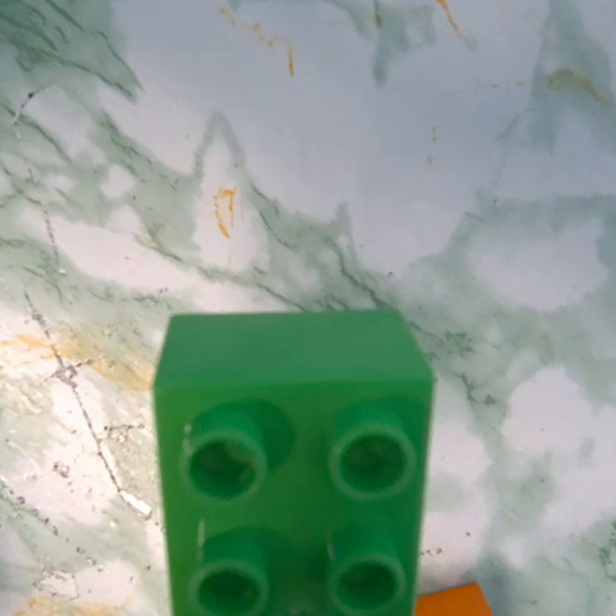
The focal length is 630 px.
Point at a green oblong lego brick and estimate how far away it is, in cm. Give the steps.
Position in the image: (290, 545)
Edges: (169, 563), (418, 558)
Size in pixels = sqrt((418 - 169)**2 + (563 - 558)**2) = 249 px
Actual size ~ 3.0 cm
Depth = focal length * actual size / size in pixels = 630 * 3.0 / 249 = 7.6 cm
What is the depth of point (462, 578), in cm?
20.1
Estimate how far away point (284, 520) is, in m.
0.075
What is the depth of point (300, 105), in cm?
16.0
